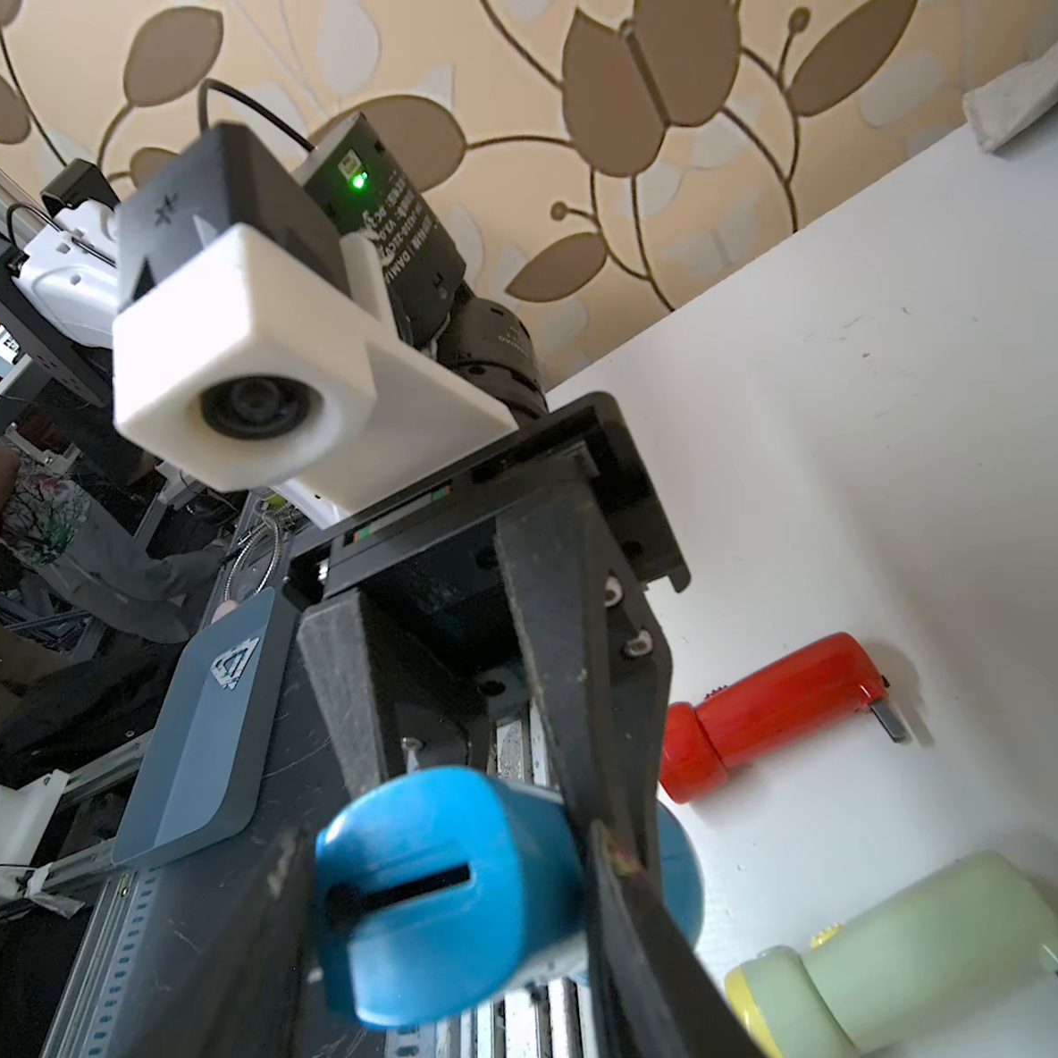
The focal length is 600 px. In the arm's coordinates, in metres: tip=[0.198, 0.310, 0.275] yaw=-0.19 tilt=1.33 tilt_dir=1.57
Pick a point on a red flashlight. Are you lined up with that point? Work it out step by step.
Red flashlight: at (821, 683)
Where the gripper would land, going straight down: (449, 868)
Gap right in the image: about 0.050 m
Gap up in the image: about 0.136 m
Image right, in the arm's axes = (cos(yaw), sin(yaw)) = (cos(-0.19), sin(-0.19)) = (0.982, -0.189)
Image up, in the arm's axes = (-sin(yaw), cos(yaw)) = (0.189, 0.982)
Move = gap right * image right + gap up * image up = 0.050 * (0.982, -0.189) + 0.136 * (0.189, 0.982) = (0.075, 0.124) m
Goal = tip + move = (0.198, 0.310) + (0.075, 0.124) = (0.273, 0.434) m
Distance to move = sqrt(0.075^2 + 0.124^2) = 0.145 m
Lined up (within 0.02 m)? 0.145 >= 0.02, so no
